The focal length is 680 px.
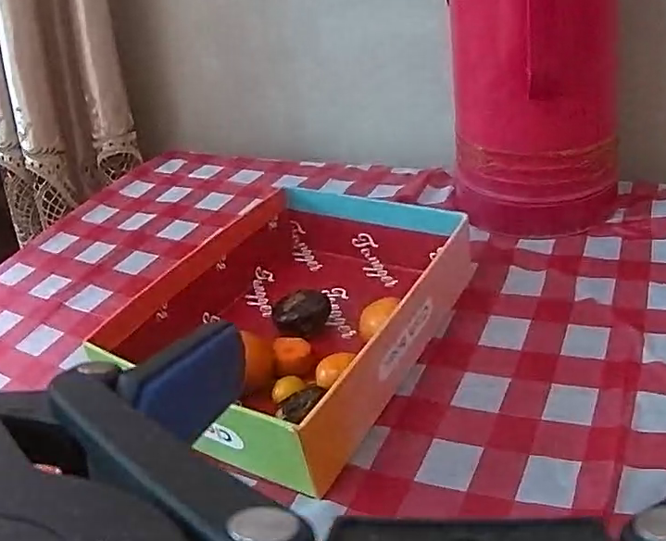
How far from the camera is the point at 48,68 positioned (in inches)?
31.39

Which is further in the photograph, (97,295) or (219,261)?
(97,295)

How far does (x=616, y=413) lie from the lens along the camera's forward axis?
390 mm

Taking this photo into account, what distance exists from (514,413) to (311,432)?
134mm

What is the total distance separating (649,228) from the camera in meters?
0.555

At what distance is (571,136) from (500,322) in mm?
171

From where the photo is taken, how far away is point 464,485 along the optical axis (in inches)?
14.46

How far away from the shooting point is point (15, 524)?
0.059 metres

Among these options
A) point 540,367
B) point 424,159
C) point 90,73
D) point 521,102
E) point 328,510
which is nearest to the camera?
point 328,510

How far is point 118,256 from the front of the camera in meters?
0.638

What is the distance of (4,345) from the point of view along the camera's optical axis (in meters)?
0.530

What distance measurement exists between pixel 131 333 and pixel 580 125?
384 mm

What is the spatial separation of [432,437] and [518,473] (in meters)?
0.058

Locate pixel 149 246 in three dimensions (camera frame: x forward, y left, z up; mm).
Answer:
(651, 178, 19)

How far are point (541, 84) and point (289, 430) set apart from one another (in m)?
0.332

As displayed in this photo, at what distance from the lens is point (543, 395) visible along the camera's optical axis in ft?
1.368

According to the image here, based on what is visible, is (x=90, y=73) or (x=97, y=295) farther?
(x=90, y=73)

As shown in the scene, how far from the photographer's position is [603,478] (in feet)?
1.145

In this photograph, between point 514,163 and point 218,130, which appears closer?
point 514,163

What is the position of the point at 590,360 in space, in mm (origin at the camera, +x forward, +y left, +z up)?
(436, -169, -64)

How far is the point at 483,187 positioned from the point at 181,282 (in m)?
0.270

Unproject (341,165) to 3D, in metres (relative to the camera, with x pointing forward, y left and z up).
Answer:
(0.769, -0.009, 0.117)

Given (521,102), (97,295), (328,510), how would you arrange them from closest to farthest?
(328,510) → (521,102) → (97,295)
